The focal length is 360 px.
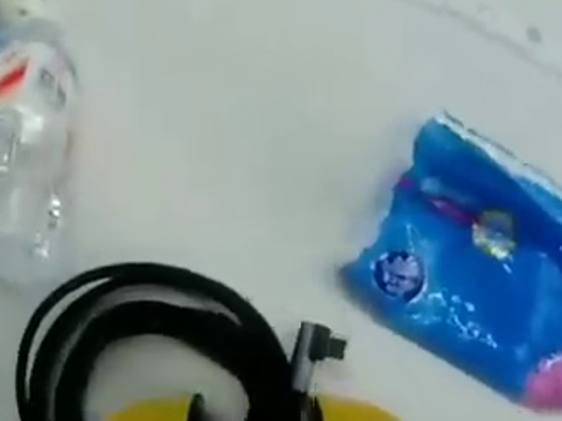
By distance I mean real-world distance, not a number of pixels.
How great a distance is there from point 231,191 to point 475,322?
0.112 meters

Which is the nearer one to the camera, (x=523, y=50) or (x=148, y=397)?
(x=148, y=397)

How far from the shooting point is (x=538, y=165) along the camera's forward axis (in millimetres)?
159

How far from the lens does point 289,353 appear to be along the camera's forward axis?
0.413 ft

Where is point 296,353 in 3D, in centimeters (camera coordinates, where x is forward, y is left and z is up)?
(11.3, -0.6, -4.6)

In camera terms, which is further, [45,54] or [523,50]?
[523,50]

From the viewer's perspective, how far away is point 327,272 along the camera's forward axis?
0.139m

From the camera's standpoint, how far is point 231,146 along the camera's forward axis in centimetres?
16.5

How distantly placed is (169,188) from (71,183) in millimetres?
55

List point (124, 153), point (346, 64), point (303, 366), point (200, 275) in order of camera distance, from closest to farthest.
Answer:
point (303, 366)
point (200, 275)
point (124, 153)
point (346, 64)

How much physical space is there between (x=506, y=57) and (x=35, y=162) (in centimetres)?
27.7

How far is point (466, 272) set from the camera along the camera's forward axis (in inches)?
4.73

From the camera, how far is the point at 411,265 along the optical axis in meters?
0.124

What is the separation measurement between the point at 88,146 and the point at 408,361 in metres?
0.180

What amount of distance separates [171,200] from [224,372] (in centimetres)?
7.6

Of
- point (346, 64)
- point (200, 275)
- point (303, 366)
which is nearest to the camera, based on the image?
point (303, 366)

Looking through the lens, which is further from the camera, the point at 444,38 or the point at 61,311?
the point at 444,38

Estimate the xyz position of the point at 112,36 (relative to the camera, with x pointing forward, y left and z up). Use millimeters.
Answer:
(213, 113, 123)

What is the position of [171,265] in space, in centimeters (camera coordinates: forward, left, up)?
(13.6, 4.3, -2.1)

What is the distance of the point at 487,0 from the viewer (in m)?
0.230

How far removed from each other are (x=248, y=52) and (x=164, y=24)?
0.070 meters

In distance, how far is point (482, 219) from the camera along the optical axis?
0.121 metres

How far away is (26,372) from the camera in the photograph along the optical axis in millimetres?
117
